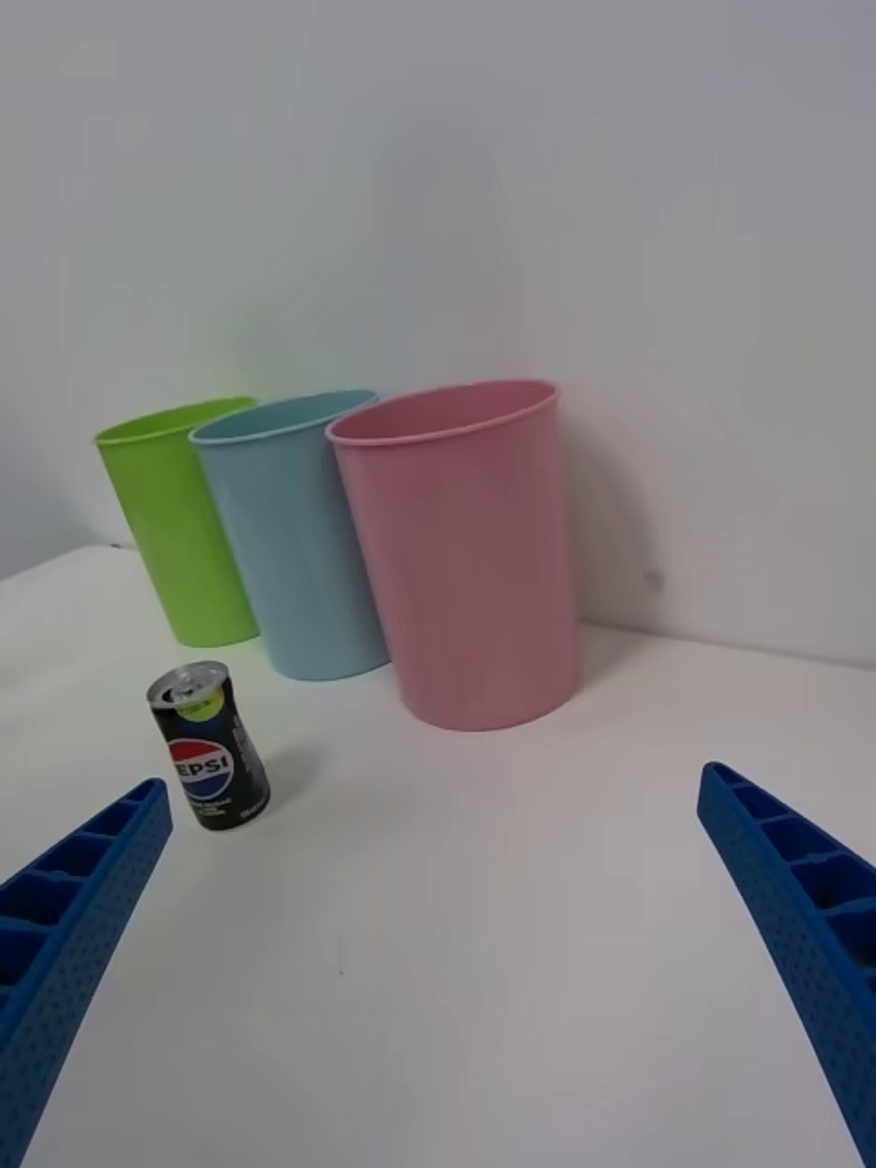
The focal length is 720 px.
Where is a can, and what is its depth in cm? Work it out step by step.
Location: (210, 745)
Edges: (179, 666), (244, 823)
Size in pixels = sqrt((244 - 179)^2 + (823 - 666)^2) = 170 px
Actual size ≈ 11.3 cm
Distance = focal length * actual size / size in pixels = 720 * 11.3 / 170 = 47.9 cm
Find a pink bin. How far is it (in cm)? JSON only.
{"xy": [466, 548], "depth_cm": 46.3}
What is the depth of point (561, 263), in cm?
51.6
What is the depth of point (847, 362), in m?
0.44
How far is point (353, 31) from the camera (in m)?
0.53
